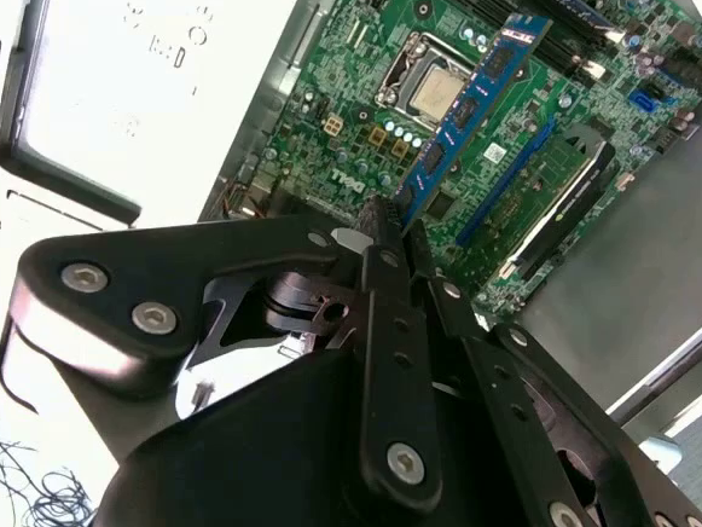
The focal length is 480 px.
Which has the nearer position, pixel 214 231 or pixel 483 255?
pixel 214 231

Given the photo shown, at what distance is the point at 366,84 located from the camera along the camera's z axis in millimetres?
315

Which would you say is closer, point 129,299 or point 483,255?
point 129,299

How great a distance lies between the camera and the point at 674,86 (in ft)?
1.018

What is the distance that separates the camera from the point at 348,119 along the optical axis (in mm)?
327

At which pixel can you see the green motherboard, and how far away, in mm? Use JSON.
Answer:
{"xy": [334, 122], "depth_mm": 320}

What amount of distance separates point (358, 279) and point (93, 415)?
0.066 m

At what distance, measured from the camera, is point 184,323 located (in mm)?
78

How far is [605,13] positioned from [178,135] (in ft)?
0.884

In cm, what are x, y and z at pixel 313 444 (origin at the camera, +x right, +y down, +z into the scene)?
(-0.6, 2.7, 7.1)

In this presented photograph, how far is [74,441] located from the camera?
0.238 feet

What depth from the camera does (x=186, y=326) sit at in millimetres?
78

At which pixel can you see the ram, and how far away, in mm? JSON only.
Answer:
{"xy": [480, 92], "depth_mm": 150}

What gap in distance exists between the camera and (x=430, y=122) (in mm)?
322

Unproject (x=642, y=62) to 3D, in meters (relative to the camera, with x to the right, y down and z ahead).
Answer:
(0.186, -0.129, 0.300)

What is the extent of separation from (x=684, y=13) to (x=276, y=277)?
12.92 inches

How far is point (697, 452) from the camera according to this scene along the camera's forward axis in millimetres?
1856

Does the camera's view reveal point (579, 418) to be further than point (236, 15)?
No

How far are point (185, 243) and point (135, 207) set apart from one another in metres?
0.130
